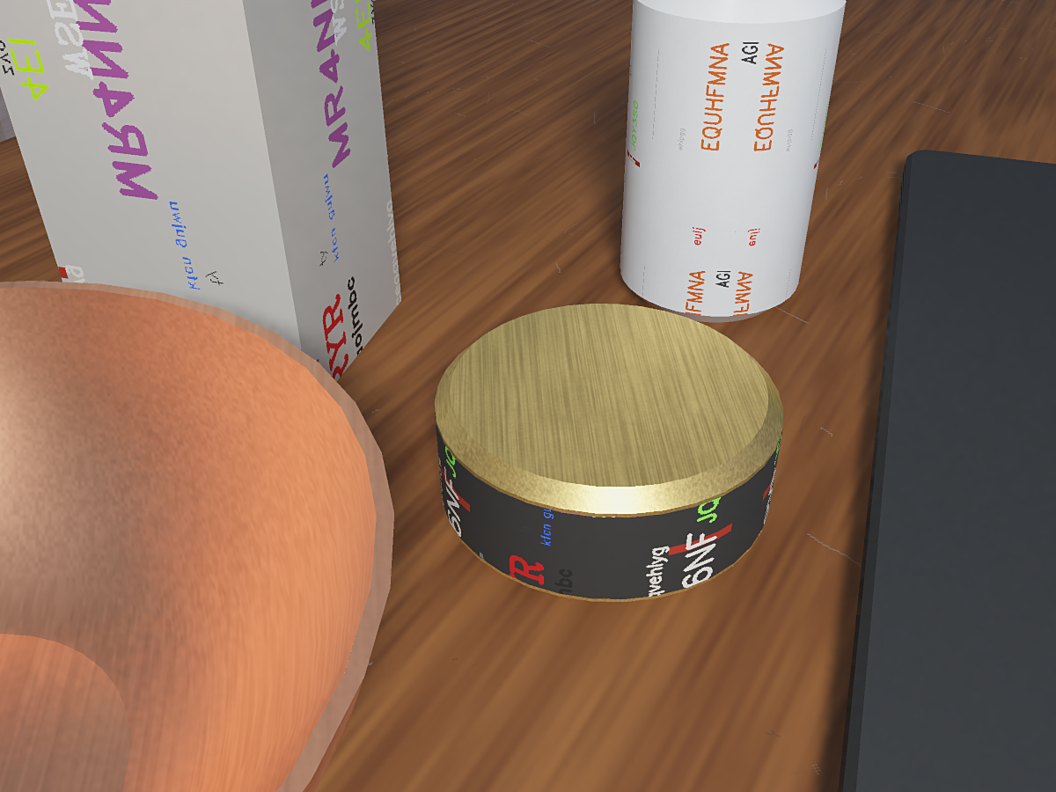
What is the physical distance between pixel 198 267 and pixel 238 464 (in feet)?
0.26

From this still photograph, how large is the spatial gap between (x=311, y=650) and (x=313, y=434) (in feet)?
0.14

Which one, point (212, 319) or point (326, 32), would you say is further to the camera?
point (326, 32)

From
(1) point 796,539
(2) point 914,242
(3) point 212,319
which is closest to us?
(3) point 212,319

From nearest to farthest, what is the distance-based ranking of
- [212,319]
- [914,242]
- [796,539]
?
[212,319] < [796,539] < [914,242]

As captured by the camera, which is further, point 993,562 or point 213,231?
point 213,231

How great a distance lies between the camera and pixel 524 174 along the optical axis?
434mm

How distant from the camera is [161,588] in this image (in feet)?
0.73

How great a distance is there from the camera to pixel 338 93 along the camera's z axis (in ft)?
0.91

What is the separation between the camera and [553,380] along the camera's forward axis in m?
0.24

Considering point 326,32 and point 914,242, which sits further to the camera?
point 914,242

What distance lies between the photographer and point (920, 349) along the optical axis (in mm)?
296

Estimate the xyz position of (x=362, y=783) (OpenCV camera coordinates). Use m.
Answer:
(-0.032, 0.076, 0.195)

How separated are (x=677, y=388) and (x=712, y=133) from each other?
3.56 inches

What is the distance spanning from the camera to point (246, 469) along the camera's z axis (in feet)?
0.72

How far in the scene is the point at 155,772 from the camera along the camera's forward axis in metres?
0.19

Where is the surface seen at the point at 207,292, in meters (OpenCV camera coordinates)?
(-0.089, -0.029, 0.278)

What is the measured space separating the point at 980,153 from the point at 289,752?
408mm

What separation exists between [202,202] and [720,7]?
14.9 cm

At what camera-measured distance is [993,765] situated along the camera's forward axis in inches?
7.22

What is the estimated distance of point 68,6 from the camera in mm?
239

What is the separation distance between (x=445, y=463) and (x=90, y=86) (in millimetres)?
131

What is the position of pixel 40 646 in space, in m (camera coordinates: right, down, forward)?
(-0.107, 0.055, 0.219)
